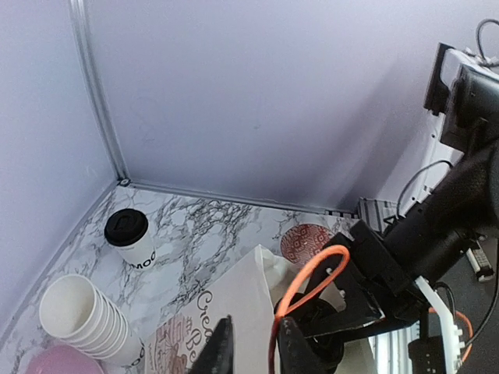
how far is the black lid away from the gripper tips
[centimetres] 41.8
